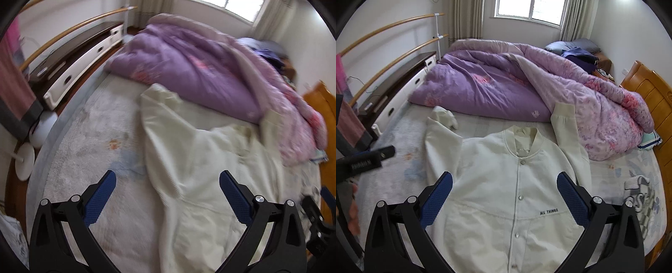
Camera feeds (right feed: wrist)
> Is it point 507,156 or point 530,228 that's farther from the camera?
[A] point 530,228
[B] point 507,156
[B]
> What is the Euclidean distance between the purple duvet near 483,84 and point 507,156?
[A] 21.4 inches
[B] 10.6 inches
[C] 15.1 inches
[C]
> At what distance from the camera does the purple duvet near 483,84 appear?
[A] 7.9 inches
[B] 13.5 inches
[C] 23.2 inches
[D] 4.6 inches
[C]
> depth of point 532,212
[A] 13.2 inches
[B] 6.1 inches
[A]
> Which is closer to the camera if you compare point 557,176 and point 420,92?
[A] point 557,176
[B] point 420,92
[A]
